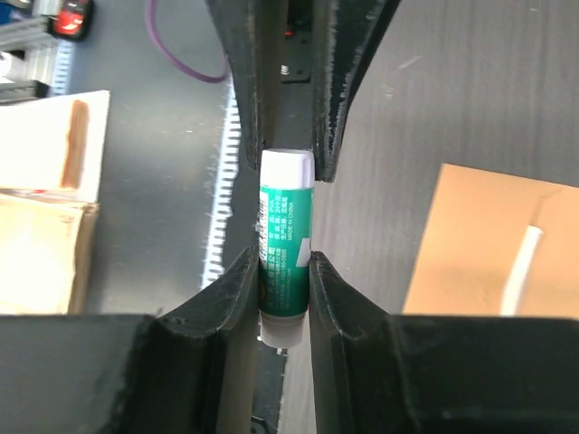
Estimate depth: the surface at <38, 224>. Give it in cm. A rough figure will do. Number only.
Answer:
55
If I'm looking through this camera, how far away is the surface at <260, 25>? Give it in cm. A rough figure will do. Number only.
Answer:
10
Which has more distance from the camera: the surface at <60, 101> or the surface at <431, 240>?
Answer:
surface at <60, 101>
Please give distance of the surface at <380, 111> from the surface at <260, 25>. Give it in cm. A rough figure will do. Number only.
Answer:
32
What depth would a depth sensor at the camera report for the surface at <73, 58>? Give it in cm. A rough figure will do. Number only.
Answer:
61
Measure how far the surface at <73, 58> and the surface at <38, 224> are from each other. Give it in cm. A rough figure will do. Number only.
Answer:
29
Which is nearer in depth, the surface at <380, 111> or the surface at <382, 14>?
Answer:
surface at <382, 14>
